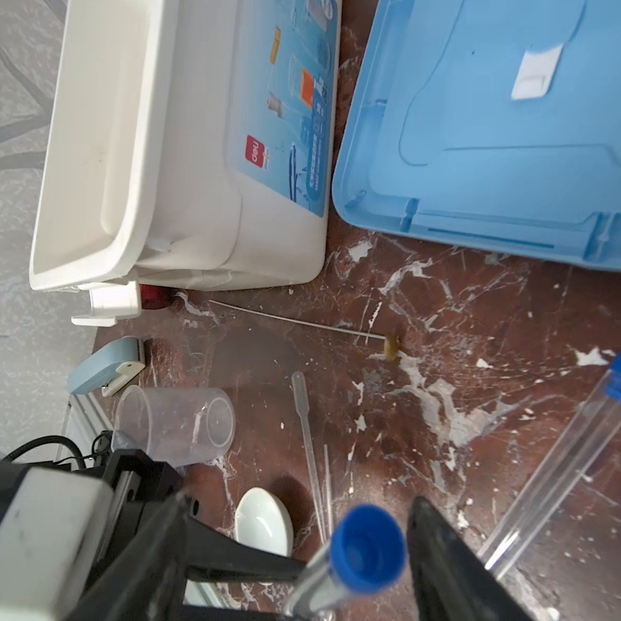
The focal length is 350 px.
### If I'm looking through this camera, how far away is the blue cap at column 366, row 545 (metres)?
about 0.081 m

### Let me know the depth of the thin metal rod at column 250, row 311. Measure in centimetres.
about 37.1 cm

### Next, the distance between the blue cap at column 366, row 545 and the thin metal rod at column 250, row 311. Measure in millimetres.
about 300 mm

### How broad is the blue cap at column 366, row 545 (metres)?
about 0.018 m

